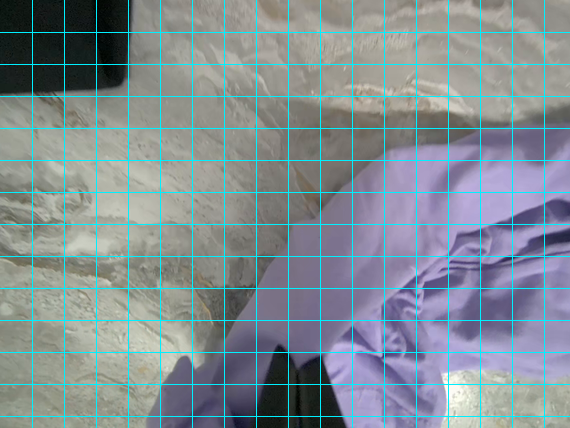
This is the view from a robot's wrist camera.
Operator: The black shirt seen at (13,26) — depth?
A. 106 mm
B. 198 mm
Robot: B
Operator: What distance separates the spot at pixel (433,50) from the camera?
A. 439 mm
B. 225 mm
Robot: B
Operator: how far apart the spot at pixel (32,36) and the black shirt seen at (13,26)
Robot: 15 mm
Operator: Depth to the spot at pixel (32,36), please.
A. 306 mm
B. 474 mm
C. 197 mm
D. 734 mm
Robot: C
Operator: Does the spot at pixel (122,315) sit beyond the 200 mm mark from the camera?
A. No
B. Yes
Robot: B
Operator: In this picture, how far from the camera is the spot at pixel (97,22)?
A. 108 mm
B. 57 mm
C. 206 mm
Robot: C
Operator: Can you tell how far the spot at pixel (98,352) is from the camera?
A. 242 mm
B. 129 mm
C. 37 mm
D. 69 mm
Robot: A
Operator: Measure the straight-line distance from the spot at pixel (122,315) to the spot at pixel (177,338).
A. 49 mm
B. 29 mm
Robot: A
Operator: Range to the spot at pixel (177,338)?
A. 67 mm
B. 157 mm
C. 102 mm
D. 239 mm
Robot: D
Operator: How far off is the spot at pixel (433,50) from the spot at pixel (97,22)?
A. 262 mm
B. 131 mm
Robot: A
